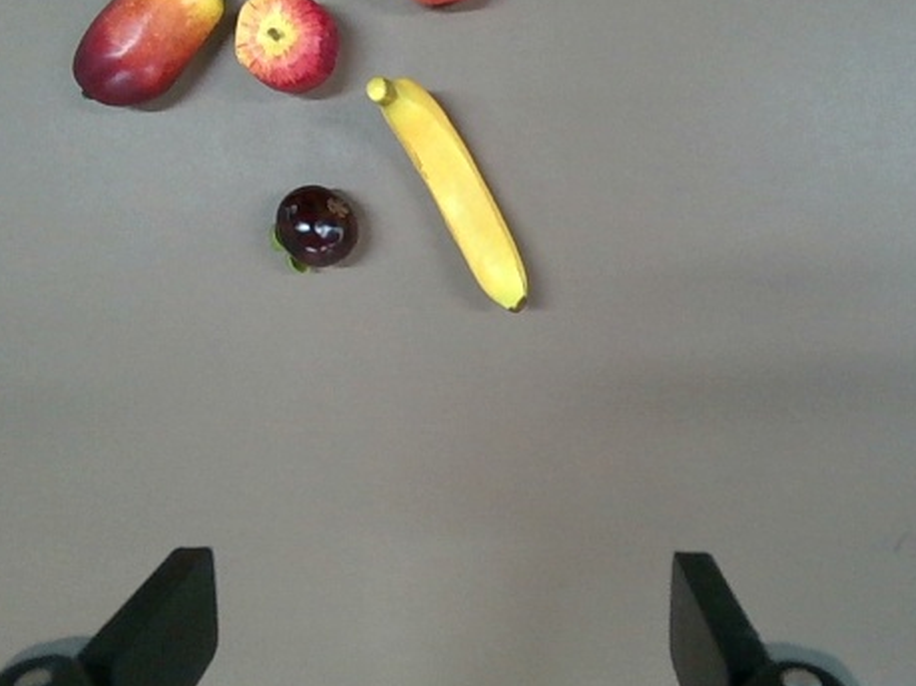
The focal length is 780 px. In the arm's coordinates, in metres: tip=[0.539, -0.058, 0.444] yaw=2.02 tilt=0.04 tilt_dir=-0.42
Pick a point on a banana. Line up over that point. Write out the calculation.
Banana: at (416, 116)
Where the gripper would land: (494, 314)
Offset right in the image ≈ -0.050 m
Offset up in the image ≈ 0.147 m
Image right, in the arm's axes = (cos(yaw), sin(yaw)) = (cos(2.02), sin(2.02)) = (-0.434, 0.901)
Image up, in the arm's axes = (-sin(yaw), cos(yaw)) = (-0.901, -0.434)
Move = offset right × image right + offset up × image up = -0.050 × (-0.434, 0.901) + 0.147 × (-0.901, -0.434) = (-0.111, -0.109) m
New position = tip + move = (0.539, -0.058) + (-0.111, -0.109) = (0.428, -0.167) m
Distance to move = √((-0.111)² + (-0.109)²) = 0.156 m
Lined up already (within 0.02 m)? 0.156 ≥ 0.02, so no
